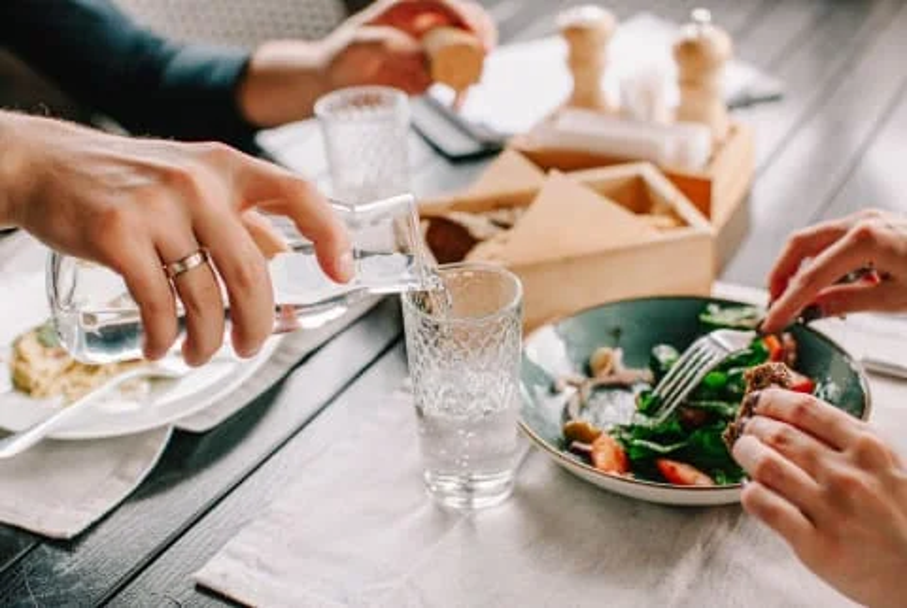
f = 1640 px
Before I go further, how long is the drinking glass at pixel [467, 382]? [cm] ~15.0cm
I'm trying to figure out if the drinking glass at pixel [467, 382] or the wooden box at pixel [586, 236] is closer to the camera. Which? the drinking glass
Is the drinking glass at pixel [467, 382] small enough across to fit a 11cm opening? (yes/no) yes
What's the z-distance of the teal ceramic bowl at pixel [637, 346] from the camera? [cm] ~112.6cm
